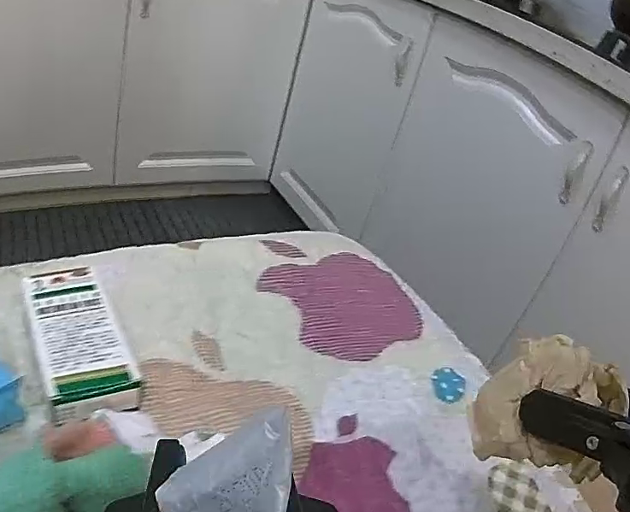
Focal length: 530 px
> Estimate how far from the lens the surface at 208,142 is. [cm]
~140.7 cm.
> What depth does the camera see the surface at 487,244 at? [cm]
~90.1 cm.
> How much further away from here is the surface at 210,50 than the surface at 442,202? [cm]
~25.0 cm.
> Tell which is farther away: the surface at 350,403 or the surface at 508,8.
The surface at 508,8.
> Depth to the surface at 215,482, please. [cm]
~8.7 cm.
